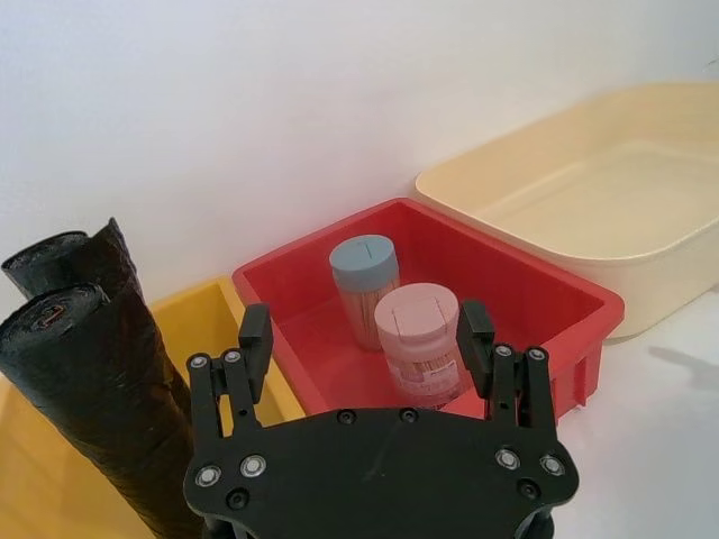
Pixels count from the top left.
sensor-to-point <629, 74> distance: 544 mm
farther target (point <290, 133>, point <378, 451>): point <290, 133>
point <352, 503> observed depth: 91 mm
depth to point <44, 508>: 288 mm
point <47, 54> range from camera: 298 mm
